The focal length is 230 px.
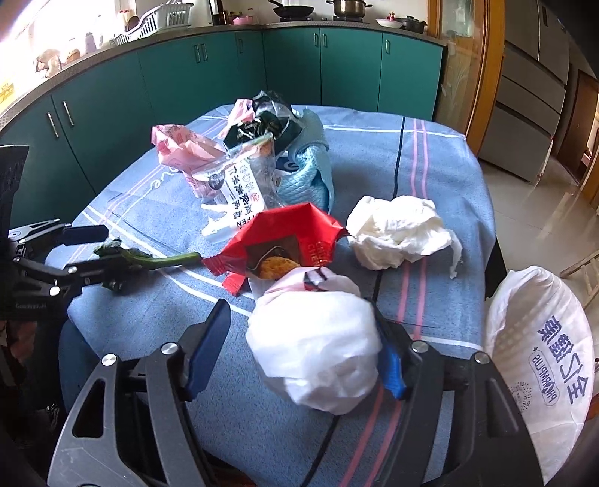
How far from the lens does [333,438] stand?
9.4 cm

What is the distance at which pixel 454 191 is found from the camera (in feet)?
0.720

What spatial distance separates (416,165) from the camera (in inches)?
9.51

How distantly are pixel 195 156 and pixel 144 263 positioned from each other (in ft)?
0.337

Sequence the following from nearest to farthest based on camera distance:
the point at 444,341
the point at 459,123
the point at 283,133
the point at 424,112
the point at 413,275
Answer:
the point at 444,341
the point at 413,275
the point at 283,133
the point at 459,123
the point at 424,112

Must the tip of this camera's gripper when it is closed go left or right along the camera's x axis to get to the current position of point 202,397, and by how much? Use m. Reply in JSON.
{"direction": "left", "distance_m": 0.059}

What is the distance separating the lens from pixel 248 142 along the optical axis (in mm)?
180

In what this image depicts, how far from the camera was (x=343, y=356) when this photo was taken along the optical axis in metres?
0.070

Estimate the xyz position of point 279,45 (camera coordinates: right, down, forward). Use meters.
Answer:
(-0.123, -1.405, 1.193)

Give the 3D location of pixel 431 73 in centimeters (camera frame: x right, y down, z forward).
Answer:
(91.7, -114.6, 104.4)

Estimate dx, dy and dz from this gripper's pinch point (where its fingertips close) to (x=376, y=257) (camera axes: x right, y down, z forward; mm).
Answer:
(55, -27, 24)

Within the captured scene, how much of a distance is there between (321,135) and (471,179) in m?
0.193

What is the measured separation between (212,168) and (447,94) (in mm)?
1575

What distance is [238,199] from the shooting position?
0.168 metres

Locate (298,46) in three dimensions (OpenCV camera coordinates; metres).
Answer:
(0.018, -1.368, 1.173)

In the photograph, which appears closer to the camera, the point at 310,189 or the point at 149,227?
the point at 310,189

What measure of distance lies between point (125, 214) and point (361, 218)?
26.5 cm

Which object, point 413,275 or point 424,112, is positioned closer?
point 413,275

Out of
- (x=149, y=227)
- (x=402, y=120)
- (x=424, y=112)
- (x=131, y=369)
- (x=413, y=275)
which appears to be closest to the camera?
(x=131, y=369)

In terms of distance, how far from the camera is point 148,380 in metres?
0.050

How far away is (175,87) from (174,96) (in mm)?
45

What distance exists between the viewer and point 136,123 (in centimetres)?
61.4

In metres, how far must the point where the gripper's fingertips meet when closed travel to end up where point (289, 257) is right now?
0.029

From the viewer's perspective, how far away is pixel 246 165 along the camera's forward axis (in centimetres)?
16.6

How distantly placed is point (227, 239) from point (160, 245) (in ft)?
0.244

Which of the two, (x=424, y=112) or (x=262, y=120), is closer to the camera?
(x=262, y=120)

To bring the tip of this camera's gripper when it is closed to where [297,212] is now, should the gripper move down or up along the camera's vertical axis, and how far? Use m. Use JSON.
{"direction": "up", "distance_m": 0.053}
